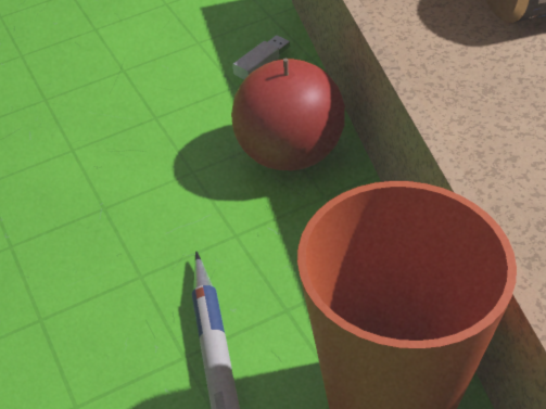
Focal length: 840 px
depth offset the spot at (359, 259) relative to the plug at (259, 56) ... -19.0 cm
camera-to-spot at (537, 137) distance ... 49.8 cm
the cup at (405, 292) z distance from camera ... 37.6 cm
